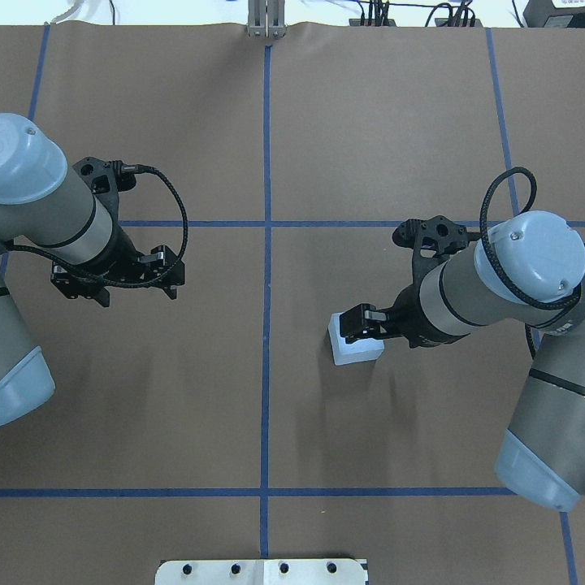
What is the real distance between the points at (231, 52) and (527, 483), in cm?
84.9
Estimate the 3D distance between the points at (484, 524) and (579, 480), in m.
0.287
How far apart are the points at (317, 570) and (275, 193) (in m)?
0.551
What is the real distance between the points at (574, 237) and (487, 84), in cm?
63.9
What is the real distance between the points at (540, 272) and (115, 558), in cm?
61.5
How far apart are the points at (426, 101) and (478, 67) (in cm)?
13.1
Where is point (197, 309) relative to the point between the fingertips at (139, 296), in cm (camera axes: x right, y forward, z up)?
6.2, 10.4, -2.1
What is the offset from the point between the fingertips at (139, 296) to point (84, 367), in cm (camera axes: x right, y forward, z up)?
-9.6, 6.7, -10.3
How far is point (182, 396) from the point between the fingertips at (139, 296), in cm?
15.8
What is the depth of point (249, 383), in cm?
81.1
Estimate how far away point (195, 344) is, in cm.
82.9
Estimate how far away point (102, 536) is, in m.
0.735
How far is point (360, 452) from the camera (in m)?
0.779
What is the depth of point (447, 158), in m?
0.943
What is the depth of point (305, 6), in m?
1.202
